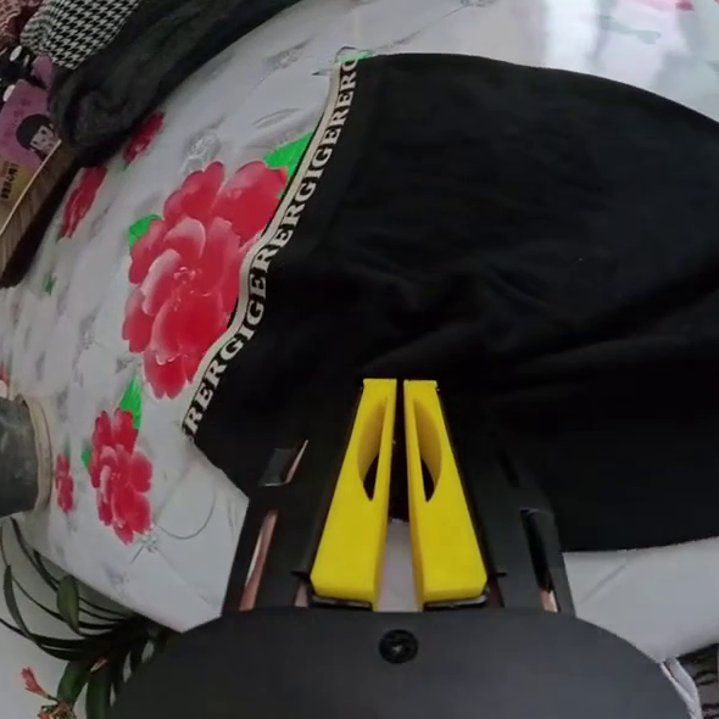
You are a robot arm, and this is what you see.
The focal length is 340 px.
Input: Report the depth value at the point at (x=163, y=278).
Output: 30.5 cm.
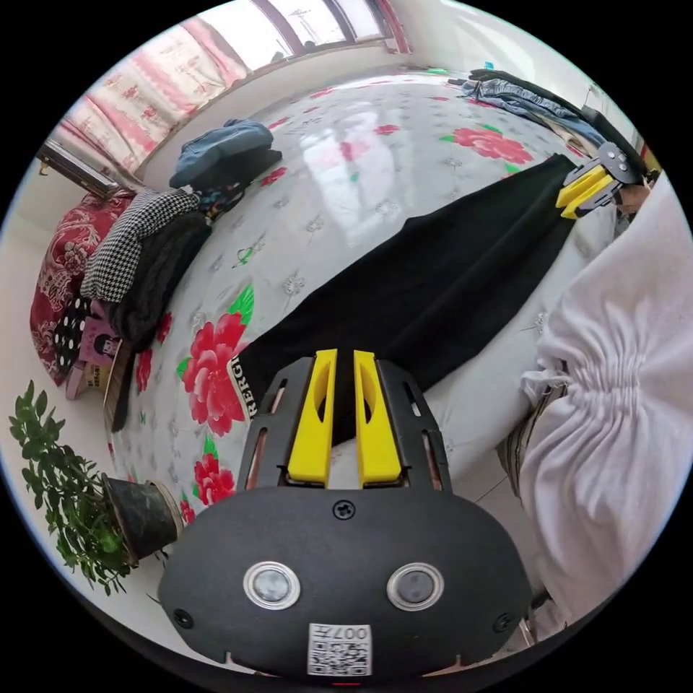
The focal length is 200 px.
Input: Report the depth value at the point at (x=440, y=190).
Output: 27.6 cm.
